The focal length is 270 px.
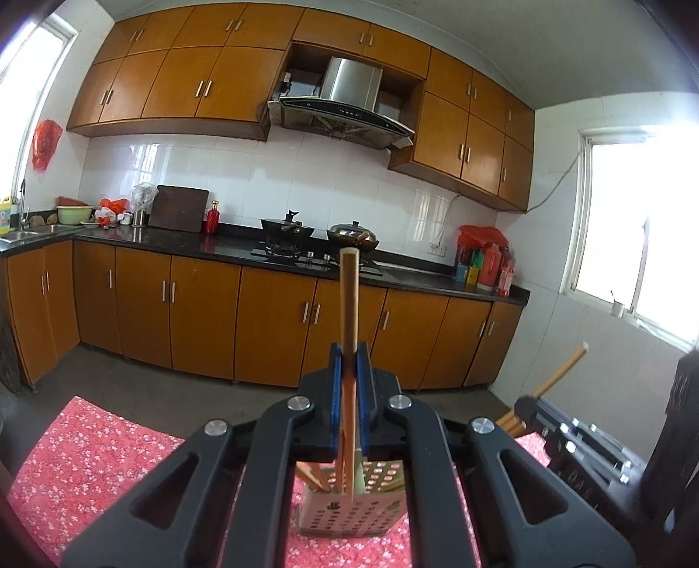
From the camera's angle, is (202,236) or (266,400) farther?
(202,236)

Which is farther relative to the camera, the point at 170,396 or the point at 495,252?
the point at 495,252

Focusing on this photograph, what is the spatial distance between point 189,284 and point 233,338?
1.199ft

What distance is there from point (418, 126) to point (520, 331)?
163.6 cm

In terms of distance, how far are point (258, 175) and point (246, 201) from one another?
19.1cm

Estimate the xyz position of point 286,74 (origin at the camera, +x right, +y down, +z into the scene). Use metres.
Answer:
(-0.420, -1.436, 1.373)

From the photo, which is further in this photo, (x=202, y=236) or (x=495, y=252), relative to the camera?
(x=495, y=252)

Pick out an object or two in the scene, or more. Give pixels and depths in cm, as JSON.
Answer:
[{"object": "perforated utensil holder", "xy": [350, 511], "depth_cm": 22.0}, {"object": "wooden chopstick", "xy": [348, 302], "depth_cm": 10.1}]

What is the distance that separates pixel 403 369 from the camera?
5.258 ft

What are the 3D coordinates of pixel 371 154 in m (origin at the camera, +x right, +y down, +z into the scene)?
(0.162, -0.942, 1.768)

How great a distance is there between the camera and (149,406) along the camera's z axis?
38.44 inches

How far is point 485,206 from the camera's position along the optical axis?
2.082 m

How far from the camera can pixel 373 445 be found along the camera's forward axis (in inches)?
2.60

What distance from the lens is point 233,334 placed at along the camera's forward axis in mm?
1296

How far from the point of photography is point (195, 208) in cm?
152.7

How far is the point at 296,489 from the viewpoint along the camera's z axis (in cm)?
31.4

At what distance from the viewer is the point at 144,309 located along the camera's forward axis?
1.137 m

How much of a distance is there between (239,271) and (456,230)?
5.576 ft
